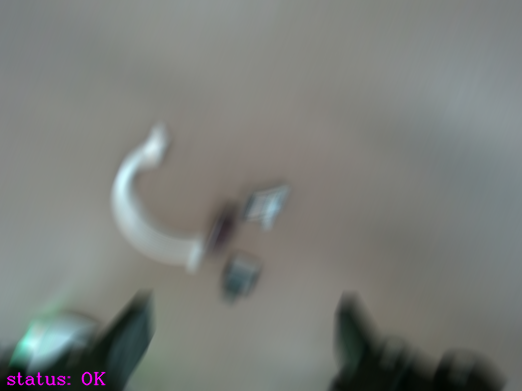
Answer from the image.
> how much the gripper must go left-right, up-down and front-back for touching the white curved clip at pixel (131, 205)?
18.5 cm left, 2.7 cm up and 30.4 cm forward
